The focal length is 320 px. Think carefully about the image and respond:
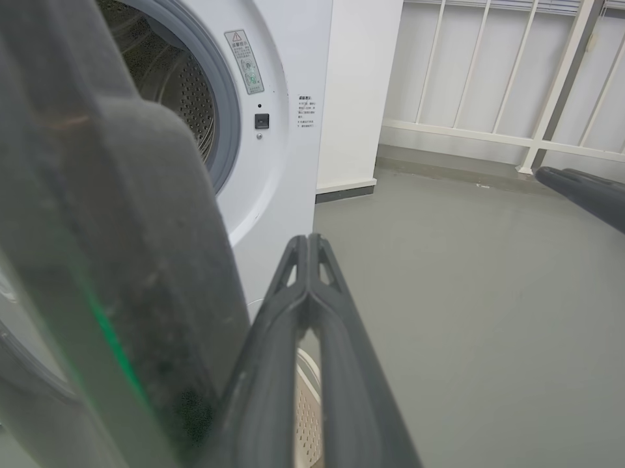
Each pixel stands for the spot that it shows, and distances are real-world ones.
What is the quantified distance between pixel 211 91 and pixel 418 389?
658mm

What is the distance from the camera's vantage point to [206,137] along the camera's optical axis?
483 millimetres

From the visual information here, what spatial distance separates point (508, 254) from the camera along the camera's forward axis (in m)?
1.09

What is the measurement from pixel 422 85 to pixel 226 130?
57.13 inches

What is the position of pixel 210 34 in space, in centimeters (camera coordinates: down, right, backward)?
(-25.1, -12.8, -39.0)

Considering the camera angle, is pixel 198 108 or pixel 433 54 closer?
pixel 198 108

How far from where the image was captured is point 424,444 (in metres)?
0.55

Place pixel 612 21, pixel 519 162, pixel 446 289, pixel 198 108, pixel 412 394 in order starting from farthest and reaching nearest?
pixel 519 162 → pixel 612 21 → pixel 446 289 → pixel 412 394 → pixel 198 108

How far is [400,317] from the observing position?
0.81m

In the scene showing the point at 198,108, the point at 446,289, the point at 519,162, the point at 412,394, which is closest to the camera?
the point at 198,108

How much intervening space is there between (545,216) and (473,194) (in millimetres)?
304

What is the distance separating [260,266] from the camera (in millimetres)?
598

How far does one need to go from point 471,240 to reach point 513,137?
2.369 feet

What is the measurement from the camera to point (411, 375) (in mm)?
674

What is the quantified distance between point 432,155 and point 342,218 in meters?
0.83

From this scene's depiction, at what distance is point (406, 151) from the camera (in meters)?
1.78

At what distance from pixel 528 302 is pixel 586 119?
107.8 cm

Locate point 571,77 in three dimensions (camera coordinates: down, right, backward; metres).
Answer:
(-0.680, 1.125, -1.319)

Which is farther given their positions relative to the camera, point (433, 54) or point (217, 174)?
point (433, 54)

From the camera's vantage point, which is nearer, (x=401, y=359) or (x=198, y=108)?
(x=198, y=108)

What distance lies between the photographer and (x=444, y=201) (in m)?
1.41

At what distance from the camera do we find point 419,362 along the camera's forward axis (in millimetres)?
704

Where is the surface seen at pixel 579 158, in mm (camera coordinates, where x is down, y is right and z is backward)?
(-359, 1272, -1473)
